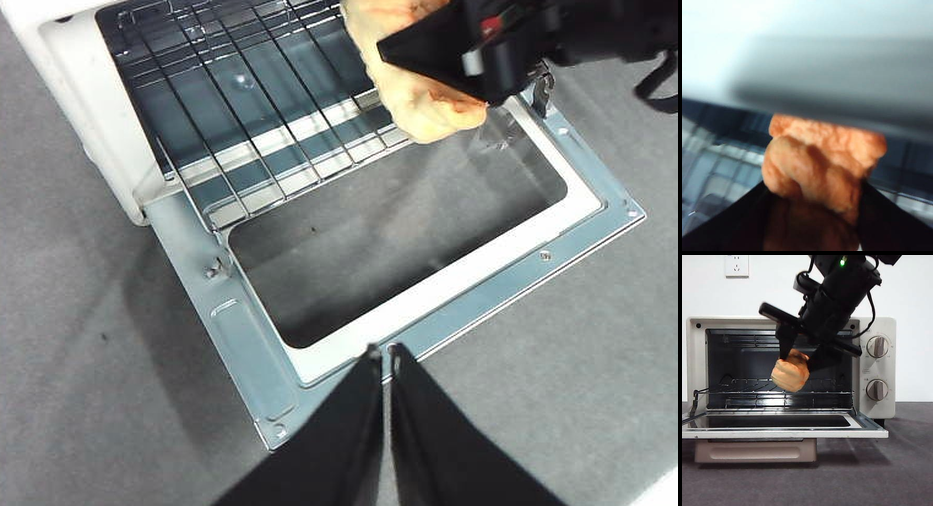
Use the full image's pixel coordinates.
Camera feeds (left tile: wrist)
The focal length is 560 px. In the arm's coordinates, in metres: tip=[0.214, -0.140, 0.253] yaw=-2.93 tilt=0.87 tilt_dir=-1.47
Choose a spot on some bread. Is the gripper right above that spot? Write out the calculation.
Bread: at (397, 26)
Going straight down, the gripper lands at: (342, 457)
Offset right in the picture ≈ 0.018 m
Offset up in the picture ≈ 0.211 m
Picture right, in the arm's axes = (cos(yaw), sin(yaw)) = (cos(-2.93), sin(-2.93)) = (-0.978, -0.210)
Picture up, in the arm's axes = (-sin(yaw), cos(yaw)) = (0.210, -0.978)
Move = offset right · picture right + offset up · picture up = 0.018 · (-0.978, -0.210) + 0.211 · (0.210, -0.978) = (0.027, -0.210) m
Target = tip + move = (0.214, -0.140) + (0.027, -0.210) = (0.241, -0.350) m
Distance to move = √(0.027² + (-0.210)²) = 0.212 m
Lined up (within 0.02 m)? 0.212 ≥ 0.02, so no
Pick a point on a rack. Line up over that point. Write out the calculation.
Rack: at (245, 81)
Going straight down, the gripper lands at: (342, 457)
Offset right in the picture ≈ -0.079 m
Offset up in the picture ≈ 0.246 m
Picture right, in the arm's axes = (cos(yaw), sin(yaw)) = (cos(-2.93), sin(-2.93)) = (-0.978, -0.210)
Picture up, in the arm's axes = (-sin(yaw), cos(yaw)) = (0.210, -0.978)
Move = offset right · picture right + offset up · picture up = -0.079 · (-0.978, -0.210) + 0.246 · (0.210, -0.978) = (0.129, -0.224) m
Target = tip + move = (0.214, -0.140) + (0.129, -0.224) = (0.343, -0.364) m
Distance to move = √(0.129² + (-0.224)²) = 0.258 m
Lined up before the move (within 0.02 m)? 0.258 ≥ 0.02, so no
